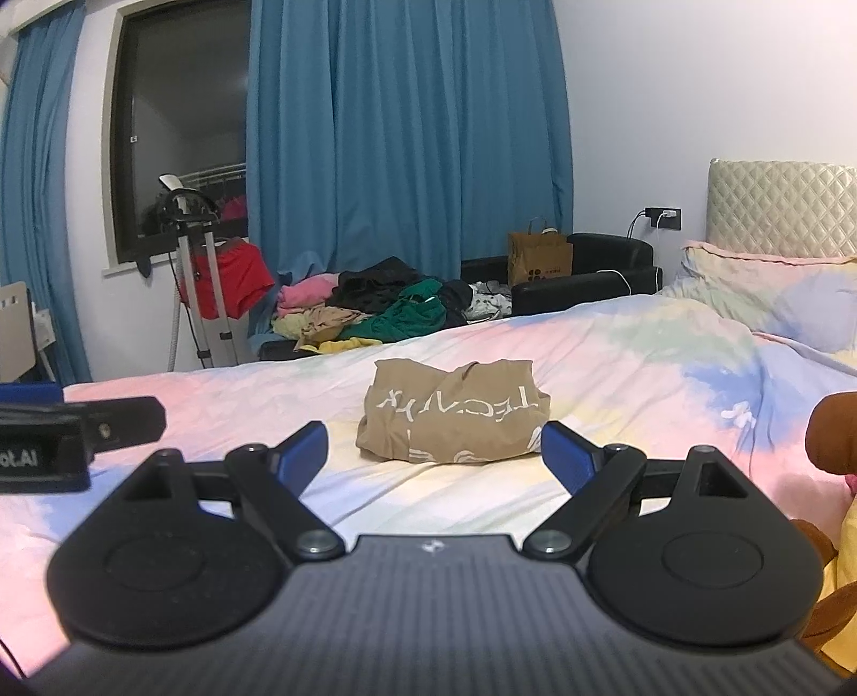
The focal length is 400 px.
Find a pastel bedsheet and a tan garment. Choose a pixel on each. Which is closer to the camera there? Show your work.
Pastel bedsheet: at (662, 375), depth ≈ 61.5 cm
Tan garment: at (477, 411), depth ≈ 50.1 cm
Compare the depths: 50.1 < 61.5
Closer to the camera: tan garment
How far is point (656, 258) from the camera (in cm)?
159.6
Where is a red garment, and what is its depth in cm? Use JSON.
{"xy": [245, 279], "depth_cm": 140.2}
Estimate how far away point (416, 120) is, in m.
1.722
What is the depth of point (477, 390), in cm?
54.1
